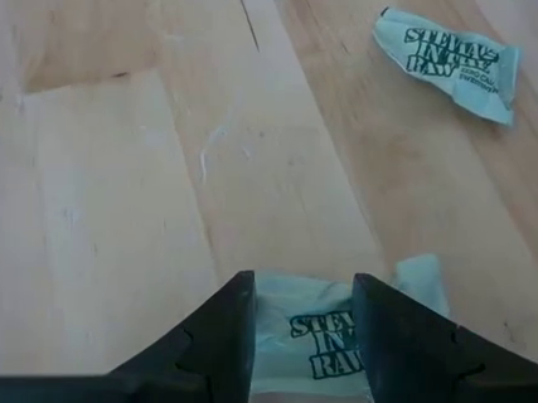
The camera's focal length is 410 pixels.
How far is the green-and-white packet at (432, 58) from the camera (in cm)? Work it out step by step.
Physical size ≈ 4.8 cm
Edge pixels: (376, 38), (514, 87)
Size in pixels = √((514 − 376)² + (87 − 38)²) = 146 px
Distance = focal length × physical size / size in pixels = 410 × 4.8 / 146 = 13.5 cm
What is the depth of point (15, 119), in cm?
12.1
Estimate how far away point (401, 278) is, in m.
0.11
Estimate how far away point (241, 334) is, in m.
0.08
